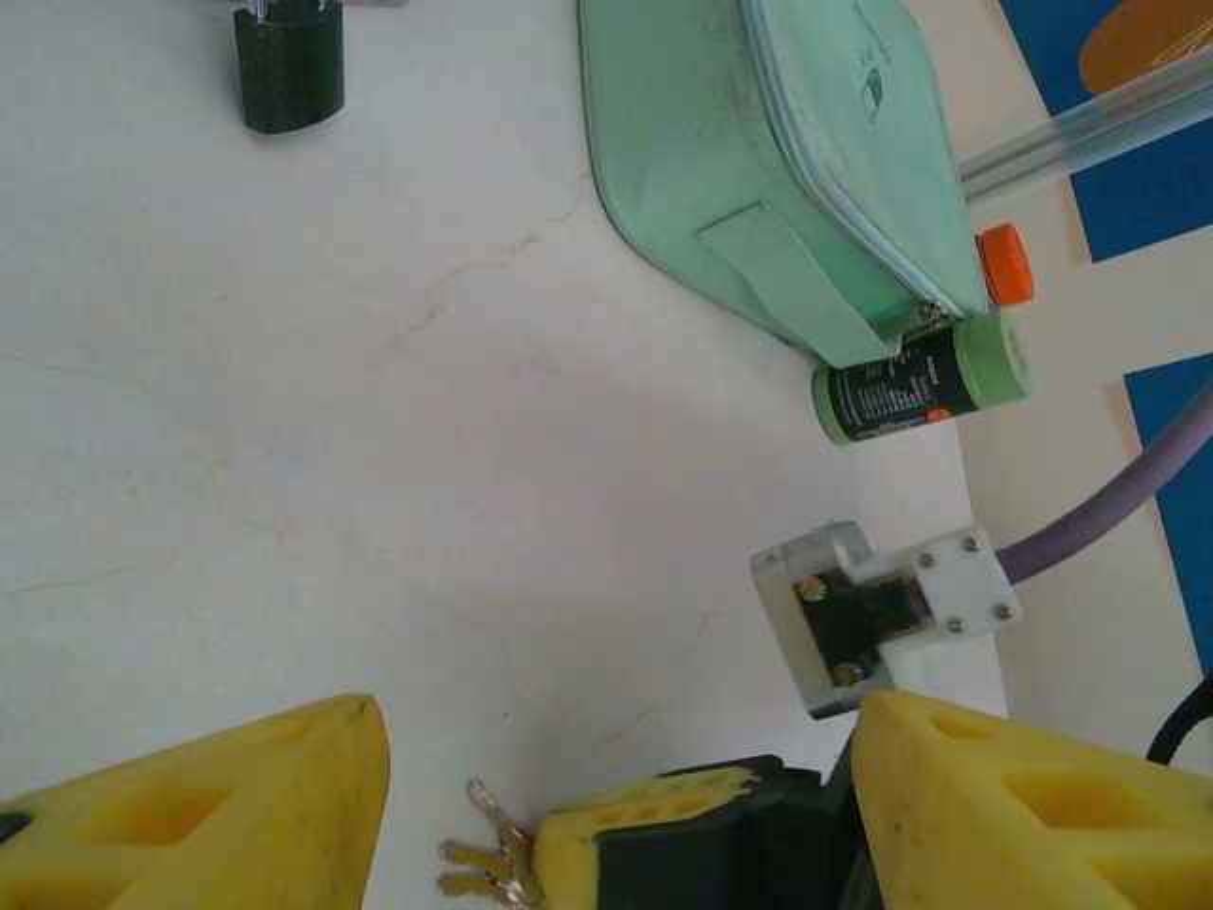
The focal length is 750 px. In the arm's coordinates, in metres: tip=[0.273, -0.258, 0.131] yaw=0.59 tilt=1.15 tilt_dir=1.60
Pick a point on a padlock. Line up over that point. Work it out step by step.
Padlock: pixel (289, 67)
Going straight down, the gripper lands at: (220, 748)
Gap right in the image ≈ -0.028 m, after correcting for the viewing angle (in raw pixels, the point is right of the landing spot)
Gap up in the image ≈ 0.163 m
Image right, in the arm's axes = (cos(yaw), sin(yaw)) = (cos(0.59), sin(0.59)) = (0.831, 0.556)
Image up, in the arm's axes = (-sin(yaw), cos(yaw)) = (-0.556, 0.831)
Move = gap right · image right + gap up · image up = -0.028 · (0.831, 0.556) + 0.163 · (-0.556, 0.831) = (-0.114, 0.120) m
Target = tip + move = (0.273, -0.258) + (-0.114, 0.120) = (0.159, -0.138) m
Distance to move = √((-0.114)² + 0.120²) = 0.166 m
Lined up to begin with (within 0.02 m)? 0.166 ≥ 0.02, so no
